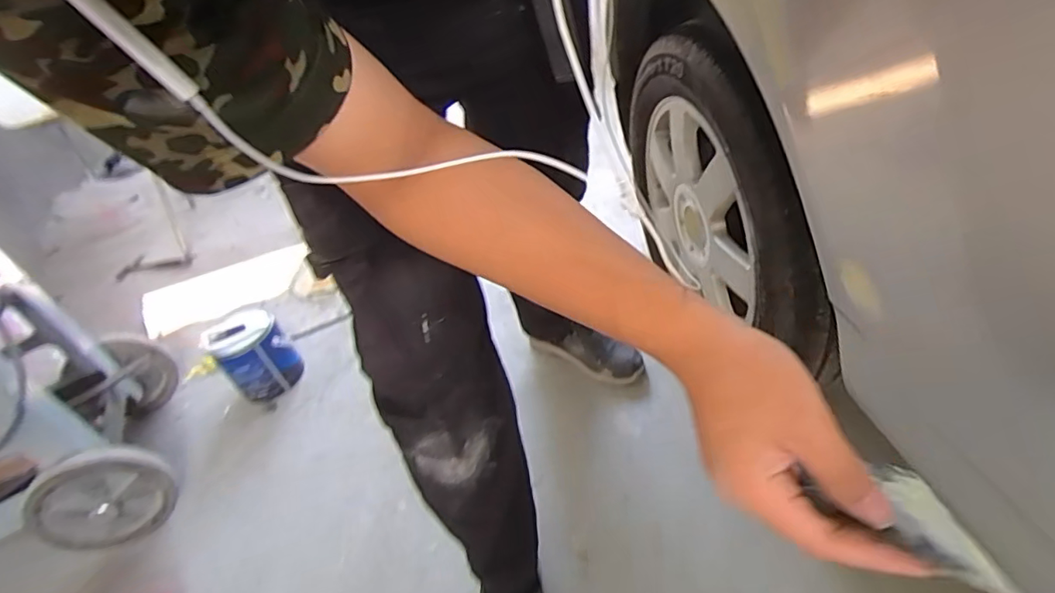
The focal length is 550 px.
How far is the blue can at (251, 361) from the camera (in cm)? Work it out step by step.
Edges: (227, 317), (280, 395)
Actual size ≈ 21.1 cm
Size in the image = √((280 − 227)² + (395 − 317)²) = 94 px
Distance = focal length × actual size / size in the image = 550 × 21.1 / 94 = 123.5 cm
